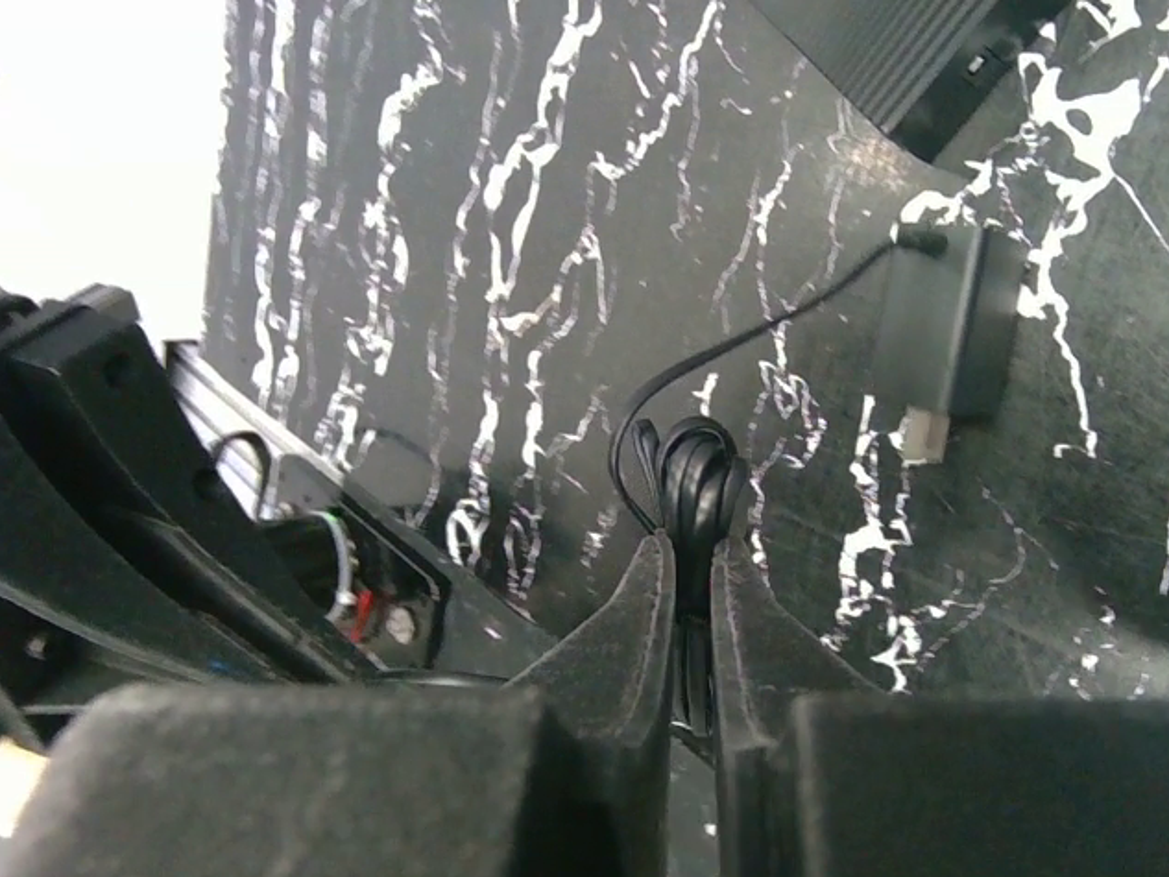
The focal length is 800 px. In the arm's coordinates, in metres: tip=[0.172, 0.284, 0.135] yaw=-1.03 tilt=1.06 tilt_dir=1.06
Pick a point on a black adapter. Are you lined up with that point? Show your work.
Black adapter: at (952, 290)
Spot straight below the gripper: (944, 504)
Offset right in the picture ≈ 0.004 m
Offset up in the picture ≈ 0.064 m
Picture right, in the arm's axes = (cos(yaw), sin(yaw)) = (cos(-1.03), sin(-1.03)) = (0.515, -0.857)
Picture up, in the arm's axes = (-sin(yaw), cos(yaw)) = (0.857, 0.515)
Move = offset right × picture right + offset up × picture up = 0.004 × (0.515, -0.857) + 0.064 × (0.857, 0.515) = (0.057, 0.030) m
Target = tip + move = (0.172, 0.284) + (0.057, 0.030) = (0.229, 0.314) m
Length of the move = √(0.057² + 0.030²) = 0.064 m
Lined up (within 0.02 m)? 0.064 ≥ 0.02, so no
